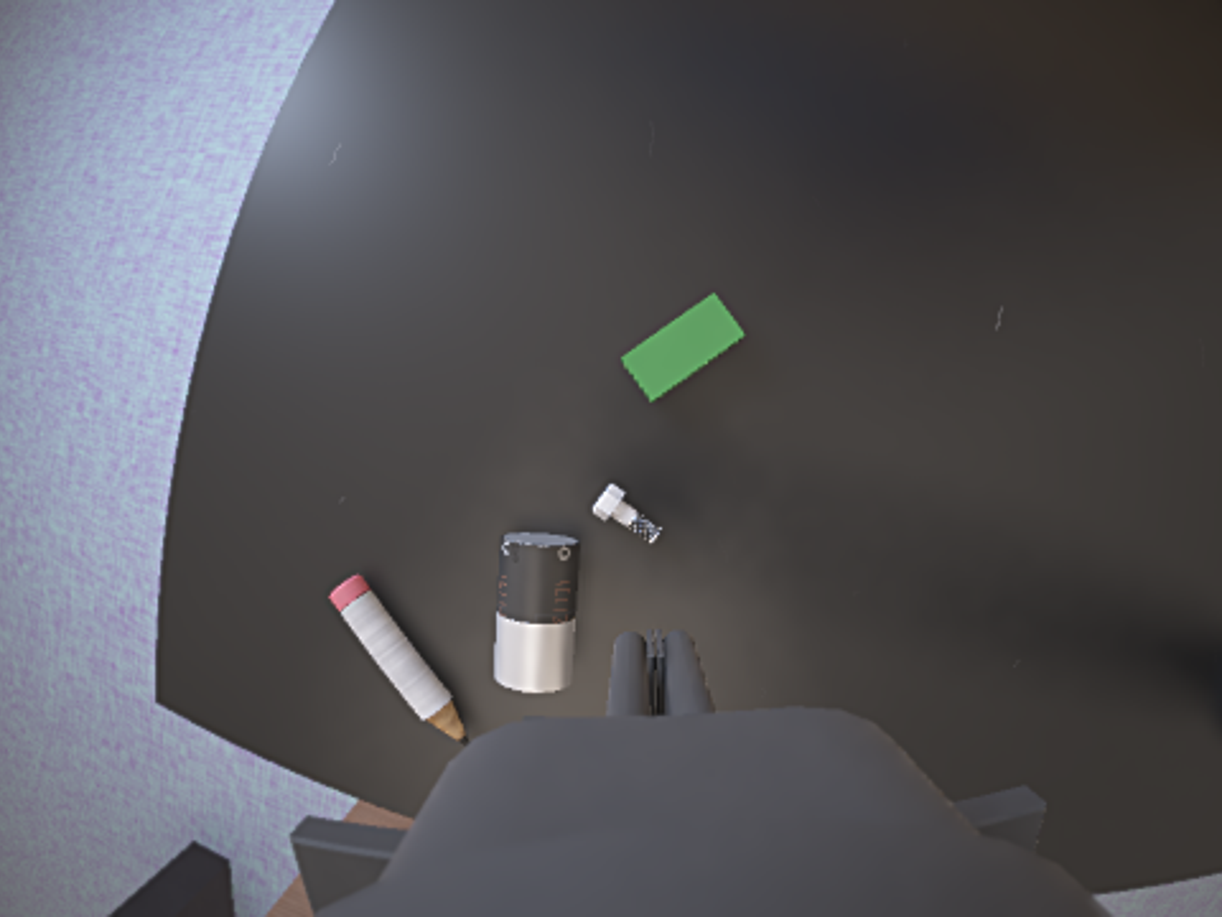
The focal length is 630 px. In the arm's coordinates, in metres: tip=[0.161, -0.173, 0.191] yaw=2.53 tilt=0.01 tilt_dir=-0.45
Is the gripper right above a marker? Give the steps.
Marker: at (398, 655)
Spot straight below the gripper: (649, 572)
Gap right in the picture ≈ -0.112 m
Gap up in the picture ≈ -0.034 m
Picture right, in the arm's axes = (cos(yaw), sin(yaw)) = (cos(2.53), sin(2.53)) = (-0.819, 0.574)
Picture up, in the arm's axes = (-sin(yaw), cos(yaw)) = (-0.574, -0.819)
Move = gap right × picture right + gap up × picture up = -0.112 × (-0.819, 0.574) + (-0.034) × (-0.574, -0.819) = (0.111, -0.036) m
New position = tip + move = (0.161, -0.173) + (0.111, -0.036) = (0.272, -0.209) m
Length of the move = √(0.111² + (-0.036)²) = 0.117 m
Lined up (within 0.02 m)? 0.117 ≥ 0.02, so no
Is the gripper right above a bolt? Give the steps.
Bolt: at (625, 513)
Spot straight below the gripper: (649, 572)
Gap right in the picture ≈ -0.010 m
Gap up in the picture ≈ 0.028 m
Picture right, in the arm's axes = (cos(yaw), sin(yaw)) = (cos(2.53), sin(2.53)) = (-0.819, 0.574)
Picture up, in the arm's axes = (-sin(yaw), cos(yaw)) = (-0.574, -0.819)
Move = gap right × picture right + gap up × picture up = -0.010 × (-0.819, 0.574) + 0.028 × (-0.574, -0.819) = (-0.008, -0.029) m
New position = tip + move = (0.161, -0.173) + (-0.008, -0.029) = (0.153, -0.202) m
Length of the move = √((-0.008)² + (-0.029)²) = 0.030 m
Lined up (within 0.02 m)? 0.030 ≥ 0.02, so no
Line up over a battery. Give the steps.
Battery: at (535, 612)
Spot straight below the gripper: (649, 572)
Gap right in the picture ≈ -0.045 m
Gap up in the picture ≈ -0.009 m
Picture right, in the arm's axes = (cos(yaw), sin(yaw)) = (cos(2.53), sin(2.53)) = (-0.819, 0.574)
Picture up, in the arm's axes = (-sin(yaw), cos(yaw)) = (-0.574, -0.819)
Move = gap right × picture right + gap up × picture up = -0.045 × (-0.819, 0.574) + (-0.009) × (-0.574, -0.819) = (0.042, -0.018) m
New position = tip + move = (0.161, -0.173) + (0.042, -0.018) = (0.203, -0.191) m
Length of the move = √(0.042² + (-0.018)²) = 0.046 m
Lined up before the move (within 0.02 m)? 0.046 ≥ 0.02, so no
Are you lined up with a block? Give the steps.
Block: at (683, 347)
Spot straight below the gripper: (649, 572)
Gap right in the picture ≈ 0.016 m
Gap up in the picture ≈ 0.096 m
Picture right, in the arm's axes = (cos(yaw), sin(yaw)) = (cos(2.53), sin(2.53)) = (-0.819, 0.574)
Picture up, in the arm's axes = (-sin(yaw), cos(yaw)) = (-0.574, -0.819)
Move = gap right × picture right + gap up × picture up = 0.016 × (-0.819, 0.574) + 0.096 × (-0.574, -0.819) = (-0.068, -0.069) m
New position = tip + move = (0.161, -0.173) + (-0.068, -0.069) = (0.093, -0.242) m
Length of the move = √((-0.068)² + (-0.069)²) = 0.097 m
Lined up (within 0.02 m)? 0.097 ≥ 0.02, so no
